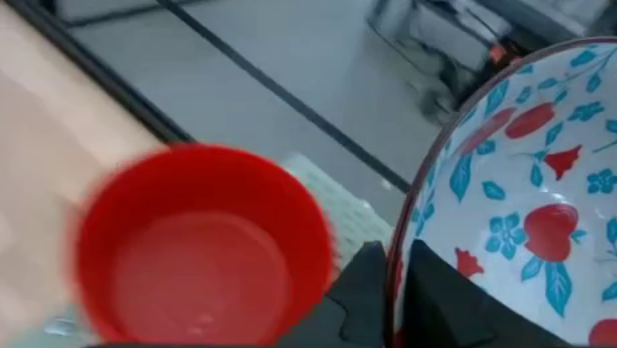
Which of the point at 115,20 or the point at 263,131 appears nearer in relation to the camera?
the point at 263,131

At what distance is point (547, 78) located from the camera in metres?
0.130

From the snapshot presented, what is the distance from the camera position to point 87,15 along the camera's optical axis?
7.141ft

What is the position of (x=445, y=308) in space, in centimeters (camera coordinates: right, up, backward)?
(2.2, -2.2, -6.7)

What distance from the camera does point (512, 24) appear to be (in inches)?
89.12

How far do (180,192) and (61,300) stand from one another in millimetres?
189

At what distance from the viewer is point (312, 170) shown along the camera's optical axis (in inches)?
13.22

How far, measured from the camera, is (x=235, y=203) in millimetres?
260

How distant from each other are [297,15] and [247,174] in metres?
2.653

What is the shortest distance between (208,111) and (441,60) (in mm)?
1516

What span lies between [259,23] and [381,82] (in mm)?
779

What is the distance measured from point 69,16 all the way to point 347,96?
1.374 meters

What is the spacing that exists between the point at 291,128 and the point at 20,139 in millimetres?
1568

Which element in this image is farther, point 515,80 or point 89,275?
point 89,275

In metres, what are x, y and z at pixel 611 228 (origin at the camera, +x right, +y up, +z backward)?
(0.117, -0.021, -0.156)

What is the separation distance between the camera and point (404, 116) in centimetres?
225.3

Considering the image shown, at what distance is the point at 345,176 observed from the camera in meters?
1.874

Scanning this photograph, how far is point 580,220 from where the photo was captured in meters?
0.158

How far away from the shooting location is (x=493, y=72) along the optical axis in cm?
219.3

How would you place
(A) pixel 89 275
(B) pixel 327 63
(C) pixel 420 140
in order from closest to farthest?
(A) pixel 89 275 < (C) pixel 420 140 < (B) pixel 327 63

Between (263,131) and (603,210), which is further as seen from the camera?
(263,131)

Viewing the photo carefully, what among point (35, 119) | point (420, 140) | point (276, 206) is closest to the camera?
point (276, 206)

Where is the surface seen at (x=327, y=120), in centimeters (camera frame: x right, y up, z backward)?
(9.5, 25.6, -208.8)
